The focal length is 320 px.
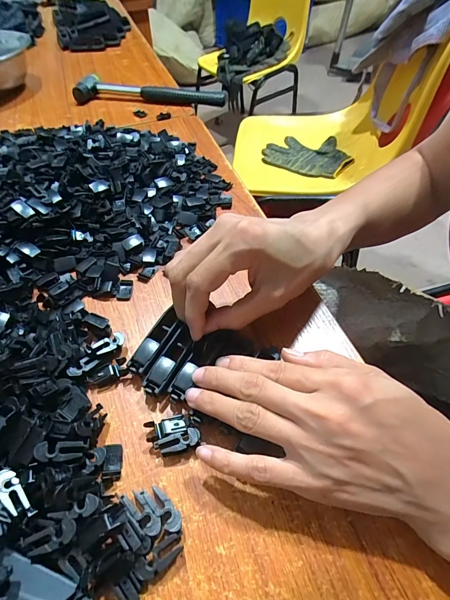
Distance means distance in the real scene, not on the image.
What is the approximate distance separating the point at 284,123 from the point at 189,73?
5.759 feet

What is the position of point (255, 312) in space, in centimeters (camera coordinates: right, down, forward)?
(1.9, 1.0, 21.2)

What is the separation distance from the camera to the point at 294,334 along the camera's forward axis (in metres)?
0.26

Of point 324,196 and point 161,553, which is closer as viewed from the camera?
point 161,553

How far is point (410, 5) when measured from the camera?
66.8 centimetres

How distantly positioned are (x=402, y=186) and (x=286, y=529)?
288 mm

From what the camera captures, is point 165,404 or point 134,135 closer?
point 165,404

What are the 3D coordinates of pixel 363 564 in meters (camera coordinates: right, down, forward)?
(0.072, 0.140, 0.164)

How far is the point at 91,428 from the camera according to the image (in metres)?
0.18

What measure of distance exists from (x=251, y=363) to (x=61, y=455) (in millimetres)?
125

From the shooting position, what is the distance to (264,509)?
177 millimetres

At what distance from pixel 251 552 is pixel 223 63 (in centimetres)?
181.8

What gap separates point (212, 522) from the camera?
0.17m

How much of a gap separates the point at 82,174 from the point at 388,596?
15.71 inches

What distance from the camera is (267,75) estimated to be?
1.56 meters

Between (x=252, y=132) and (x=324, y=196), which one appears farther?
(x=252, y=132)

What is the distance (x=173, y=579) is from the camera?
154 mm

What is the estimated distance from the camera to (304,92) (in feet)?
7.90

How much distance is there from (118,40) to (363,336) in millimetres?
764

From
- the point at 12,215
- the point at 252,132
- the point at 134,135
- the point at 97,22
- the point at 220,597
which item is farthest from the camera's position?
the point at 252,132

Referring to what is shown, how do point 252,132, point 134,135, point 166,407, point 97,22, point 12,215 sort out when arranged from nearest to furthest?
1. point 166,407
2. point 12,215
3. point 134,135
4. point 97,22
5. point 252,132

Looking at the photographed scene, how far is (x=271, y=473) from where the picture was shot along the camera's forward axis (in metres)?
0.16

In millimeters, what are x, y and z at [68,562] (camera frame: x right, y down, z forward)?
(-82, 138, 147)
